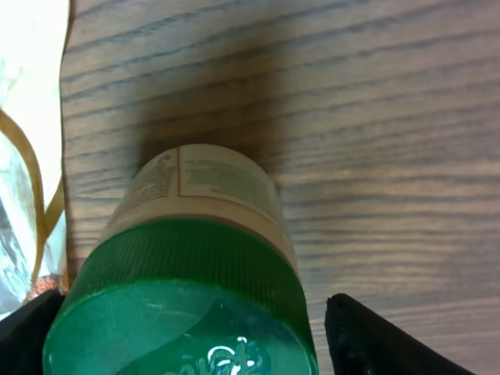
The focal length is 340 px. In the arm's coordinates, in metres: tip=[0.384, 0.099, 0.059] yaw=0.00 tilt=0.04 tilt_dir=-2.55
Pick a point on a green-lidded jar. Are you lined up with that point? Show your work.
Green-lidded jar: pixel (183, 306)
Going straight down, the gripper lands at: (211, 201)
Gap right in the image ≈ -0.004 m
Gap up in the image ≈ 0.022 m (measured parallel to the ground, though from here the point appears below the landing spot)
Image right, in the arm's axes = (cos(yaw), sin(yaw)) = (cos(0.00), sin(0.00)) = (1.000, 0.000)
Image up, in the arm's axes = (-sin(yaw), cos(yaw)) = (0.000, 1.000)
Move = gap right · image right + gap up · image up = -0.004 · (1.000, 0.000) + 0.022 · (0.000, 1.000) = (-0.004, 0.022) m
New position = tip + move = (0.384, 0.099) + (-0.004, 0.022) = (0.380, 0.121) m
Distance to move = √((-0.004)² + 0.022²) = 0.022 m
Lined up (within 0.02 m)? 0.022 ≥ 0.02, so no
